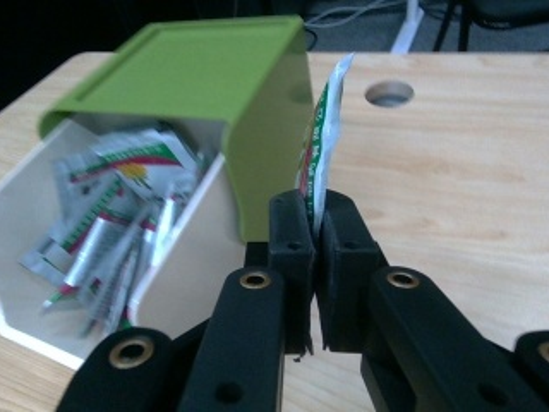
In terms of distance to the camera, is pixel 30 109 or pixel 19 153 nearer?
pixel 19 153

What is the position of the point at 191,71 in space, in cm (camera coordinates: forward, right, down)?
(24.4, -5.5, -8.8)

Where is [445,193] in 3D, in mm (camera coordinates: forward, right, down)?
(294, 134, -10)

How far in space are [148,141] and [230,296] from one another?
194mm

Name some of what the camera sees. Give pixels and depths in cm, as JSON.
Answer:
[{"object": "green lid", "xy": [208, 64], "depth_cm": 24.6}]

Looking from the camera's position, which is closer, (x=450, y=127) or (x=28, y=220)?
(x=28, y=220)

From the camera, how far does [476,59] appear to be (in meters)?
0.406

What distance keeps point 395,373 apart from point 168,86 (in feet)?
0.706

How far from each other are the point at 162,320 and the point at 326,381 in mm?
111

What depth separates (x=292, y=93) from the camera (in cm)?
25.9

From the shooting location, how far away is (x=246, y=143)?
0.204 metres

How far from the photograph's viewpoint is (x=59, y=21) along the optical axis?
964 millimetres

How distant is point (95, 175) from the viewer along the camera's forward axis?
25.6cm

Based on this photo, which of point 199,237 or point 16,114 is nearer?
point 199,237

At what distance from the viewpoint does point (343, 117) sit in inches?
15.12

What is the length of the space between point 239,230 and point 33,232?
0.134 m

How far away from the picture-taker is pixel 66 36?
989 mm

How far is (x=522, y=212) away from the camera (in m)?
0.270
